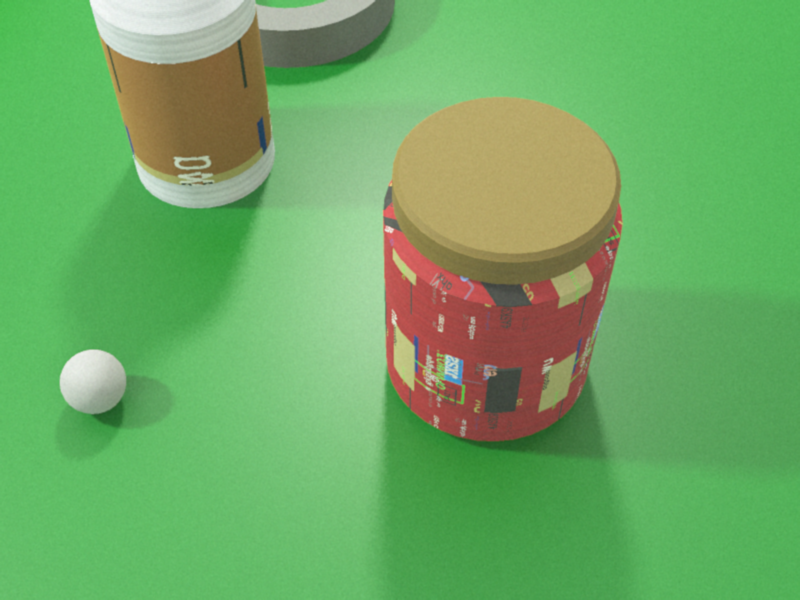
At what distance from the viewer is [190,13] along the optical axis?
1.371 ft

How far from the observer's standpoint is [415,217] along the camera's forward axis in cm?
34.3

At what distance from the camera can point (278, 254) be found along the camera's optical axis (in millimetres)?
480

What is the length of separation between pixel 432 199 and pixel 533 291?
0.145 ft

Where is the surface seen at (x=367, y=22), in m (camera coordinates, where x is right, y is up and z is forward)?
(-0.017, 0.144, 0.557)

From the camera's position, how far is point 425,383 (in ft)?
1.309

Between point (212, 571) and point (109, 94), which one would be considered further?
point (109, 94)

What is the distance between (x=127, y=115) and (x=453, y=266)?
0.197 meters

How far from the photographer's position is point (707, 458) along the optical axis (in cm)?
41.6

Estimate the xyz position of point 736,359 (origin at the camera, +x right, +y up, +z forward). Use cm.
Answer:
(14.0, -2.5, 44.5)

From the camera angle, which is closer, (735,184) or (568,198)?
(568,198)

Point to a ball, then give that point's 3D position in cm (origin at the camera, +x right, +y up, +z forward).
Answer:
(93, 381), at (-11.8, -3.1, 41.2)

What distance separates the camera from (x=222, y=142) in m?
0.469

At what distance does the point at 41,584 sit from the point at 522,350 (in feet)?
0.630

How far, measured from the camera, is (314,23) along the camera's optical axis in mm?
542

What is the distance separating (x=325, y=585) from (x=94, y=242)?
0.197 m

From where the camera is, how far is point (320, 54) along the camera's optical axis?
21.81 inches

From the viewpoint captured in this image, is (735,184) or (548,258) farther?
(735,184)
